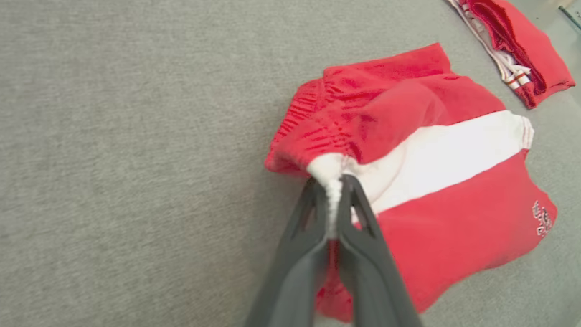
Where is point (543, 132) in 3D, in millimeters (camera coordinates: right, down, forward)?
(296, -37, 381)

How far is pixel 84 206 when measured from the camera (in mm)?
164

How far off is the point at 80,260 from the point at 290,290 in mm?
126

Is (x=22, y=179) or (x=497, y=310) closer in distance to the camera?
(x=22, y=179)

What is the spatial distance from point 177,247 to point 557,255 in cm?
33.1

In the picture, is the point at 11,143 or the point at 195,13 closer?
the point at 11,143

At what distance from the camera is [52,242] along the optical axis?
15.3 centimetres

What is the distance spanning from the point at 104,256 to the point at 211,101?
10.3cm

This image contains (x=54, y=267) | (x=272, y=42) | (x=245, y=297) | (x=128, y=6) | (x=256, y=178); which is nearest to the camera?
(x=54, y=267)

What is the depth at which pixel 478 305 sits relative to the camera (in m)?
0.233

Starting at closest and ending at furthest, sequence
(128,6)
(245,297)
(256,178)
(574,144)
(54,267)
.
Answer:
(54,267), (245,297), (256,178), (128,6), (574,144)

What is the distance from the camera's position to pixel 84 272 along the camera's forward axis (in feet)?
0.502

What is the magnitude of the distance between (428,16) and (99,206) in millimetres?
391

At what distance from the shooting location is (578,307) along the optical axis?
29.4 centimetres

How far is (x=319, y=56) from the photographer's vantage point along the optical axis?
276 mm

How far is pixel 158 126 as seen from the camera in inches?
7.70

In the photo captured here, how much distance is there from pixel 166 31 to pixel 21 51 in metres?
0.078

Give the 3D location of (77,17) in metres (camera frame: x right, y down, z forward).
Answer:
(-0.123, -0.085, 0.211)

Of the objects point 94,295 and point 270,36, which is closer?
point 94,295

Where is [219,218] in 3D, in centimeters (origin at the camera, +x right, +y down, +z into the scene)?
(-3.6, 2.8, 18.5)

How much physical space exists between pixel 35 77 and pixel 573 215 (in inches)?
18.29

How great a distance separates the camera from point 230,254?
179 mm

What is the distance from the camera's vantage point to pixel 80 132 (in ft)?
0.587
